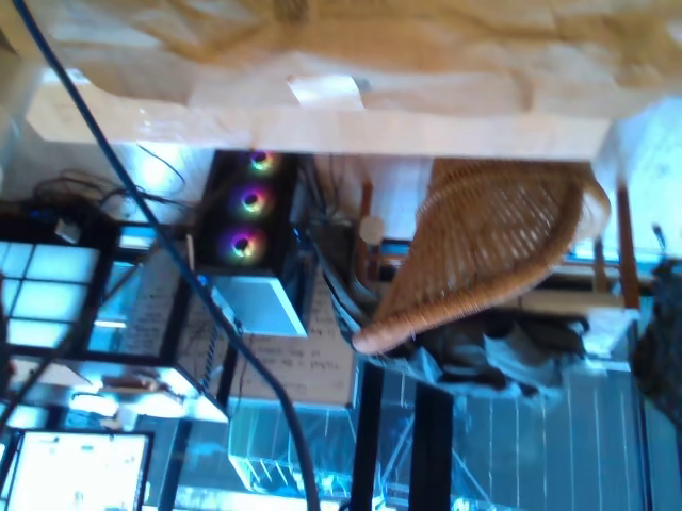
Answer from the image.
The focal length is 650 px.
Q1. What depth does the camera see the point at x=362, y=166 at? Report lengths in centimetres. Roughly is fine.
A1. 185 centimetres

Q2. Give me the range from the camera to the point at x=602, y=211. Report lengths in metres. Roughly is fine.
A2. 1.27 metres

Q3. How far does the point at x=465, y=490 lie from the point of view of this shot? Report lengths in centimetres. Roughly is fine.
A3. 291 centimetres

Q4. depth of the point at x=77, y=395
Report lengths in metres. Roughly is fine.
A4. 1.96 metres

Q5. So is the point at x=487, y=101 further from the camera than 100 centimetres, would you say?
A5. no

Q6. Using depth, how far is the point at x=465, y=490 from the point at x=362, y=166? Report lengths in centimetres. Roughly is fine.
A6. 174 centimetres

